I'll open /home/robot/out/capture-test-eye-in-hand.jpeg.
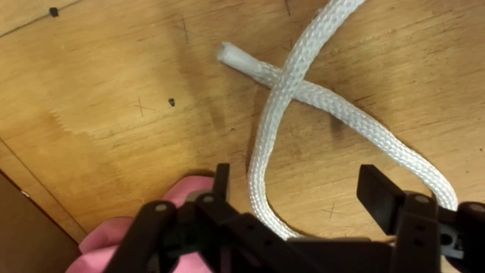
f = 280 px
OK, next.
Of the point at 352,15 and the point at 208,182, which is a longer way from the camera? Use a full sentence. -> Of the two, the point at 352,15 and the point at 208,182, the farther is the point at 208,182.
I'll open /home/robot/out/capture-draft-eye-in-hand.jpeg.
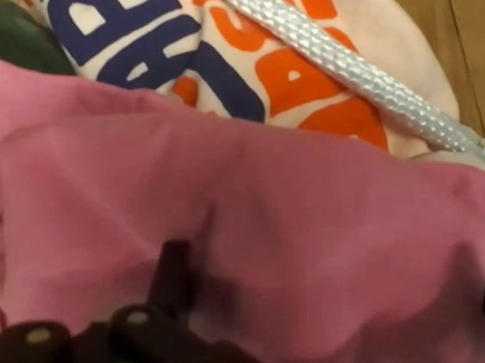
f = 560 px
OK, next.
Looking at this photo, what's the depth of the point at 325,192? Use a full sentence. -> The range from the camera to the point at 325,192 is 0.157 meters.
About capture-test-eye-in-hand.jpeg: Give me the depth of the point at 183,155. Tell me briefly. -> The camera depth at the point at 183,155 is 0.216 meters.
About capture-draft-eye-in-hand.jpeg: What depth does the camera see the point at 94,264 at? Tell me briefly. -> The camera depth at the point at 94,264 is 0.159 meters.
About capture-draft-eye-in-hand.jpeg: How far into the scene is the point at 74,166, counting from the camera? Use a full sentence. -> The distance between the lens and the point at 74,166 is 0.164 meters.
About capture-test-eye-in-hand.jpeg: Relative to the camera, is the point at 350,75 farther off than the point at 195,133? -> No.
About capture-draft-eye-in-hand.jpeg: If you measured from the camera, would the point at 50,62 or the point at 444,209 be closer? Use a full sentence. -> In the depth comparison of the point at 50,62 and the point at 444,209, the closer one is the point at 444,209.
